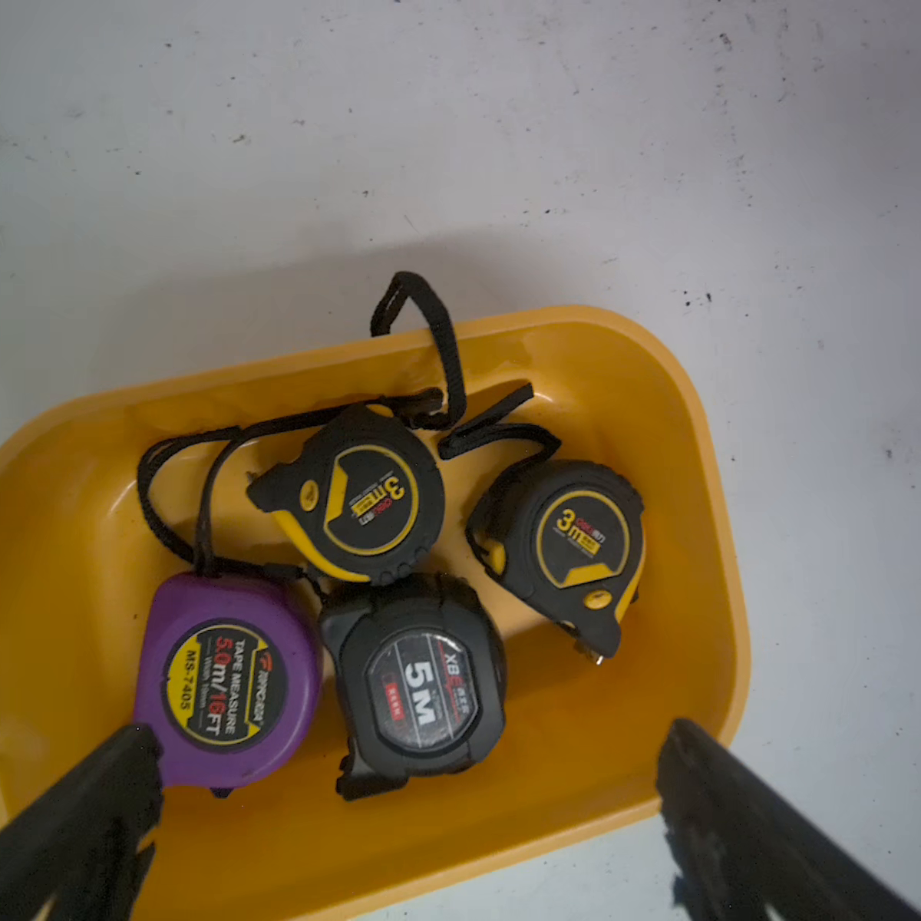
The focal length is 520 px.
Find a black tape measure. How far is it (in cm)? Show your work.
Pixel: (410, 638)
Edge pixels: (337, 693), (505, 674)
Size in the image = sqrt((505 - 337)^2 + (693 - 674)^2) = 169 px
Physical size: about 6.2 cm
Distance from the camera = focal length * physical size / size in the image = 520 * 6.2 / 169 = 19.1 cm
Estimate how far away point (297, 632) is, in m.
0.191
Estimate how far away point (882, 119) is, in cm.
27.1
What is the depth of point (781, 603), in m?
0.253
